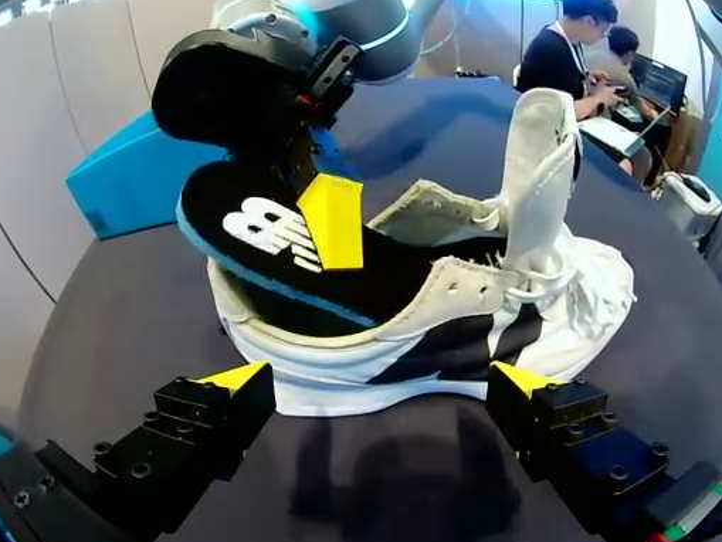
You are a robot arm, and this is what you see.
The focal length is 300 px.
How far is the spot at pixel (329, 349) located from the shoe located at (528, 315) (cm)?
~10.2 cm.
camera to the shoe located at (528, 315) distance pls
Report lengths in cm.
~13.9 cm.
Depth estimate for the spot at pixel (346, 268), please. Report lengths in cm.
~12.7 cm.
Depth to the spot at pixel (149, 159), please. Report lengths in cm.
~30.0 cm.
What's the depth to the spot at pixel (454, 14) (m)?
~1.347 m.
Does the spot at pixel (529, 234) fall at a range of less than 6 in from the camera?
Yep.
